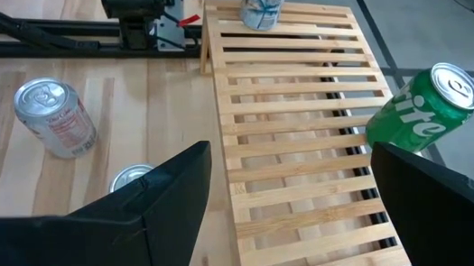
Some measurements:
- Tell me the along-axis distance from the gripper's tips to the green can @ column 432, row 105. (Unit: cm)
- Approximately 16.2 centimetres.
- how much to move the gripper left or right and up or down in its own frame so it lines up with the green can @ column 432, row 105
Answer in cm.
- Right: 14.0 centimetres; down: 4.0 centimetres.
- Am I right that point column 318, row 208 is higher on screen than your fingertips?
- No.
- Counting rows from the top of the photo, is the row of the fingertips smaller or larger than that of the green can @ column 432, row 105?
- Larger.
